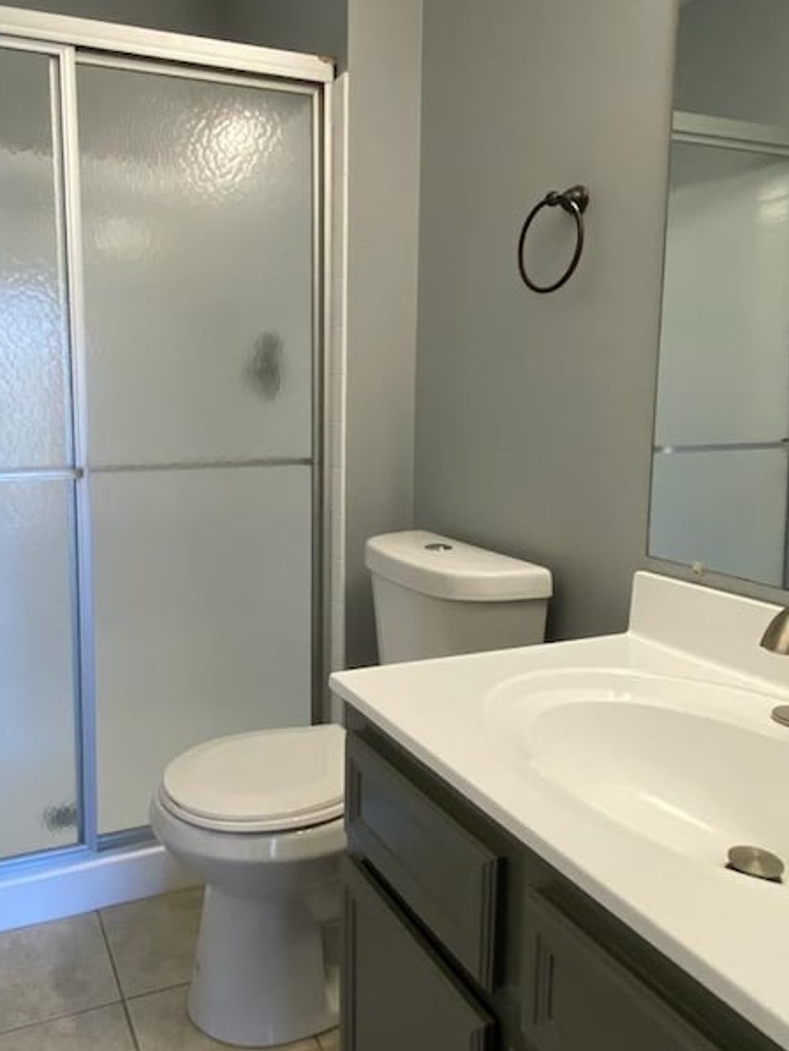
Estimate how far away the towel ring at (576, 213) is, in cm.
143.8
